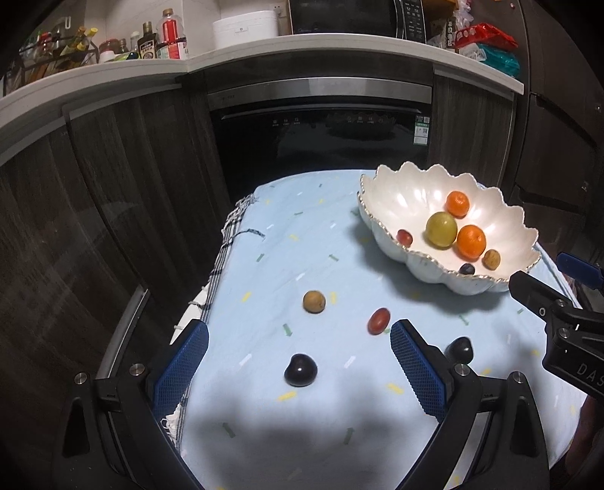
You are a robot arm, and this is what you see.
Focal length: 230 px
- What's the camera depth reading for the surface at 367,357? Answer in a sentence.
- In this image, the depth of the surface at 367,357 is roughly 19.2 cm.
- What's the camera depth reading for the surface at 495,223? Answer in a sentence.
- In this image, the depth of the surface at 495,223 is roughly 28.0 cm.
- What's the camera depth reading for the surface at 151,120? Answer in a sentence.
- In this image, the depth of the surface at 151,120 is roughly 33.4 cm.
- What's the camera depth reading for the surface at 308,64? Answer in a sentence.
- In this image, the depth of the surface at 308,64 is roughly 40.3 cm.
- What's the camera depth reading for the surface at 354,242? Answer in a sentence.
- In this image, the depth of the surface at 354,242 is roughly 31.2 cm.
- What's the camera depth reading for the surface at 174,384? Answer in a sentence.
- In this image, the depth of the surface at 174,384 is roughly 6.7 cm.
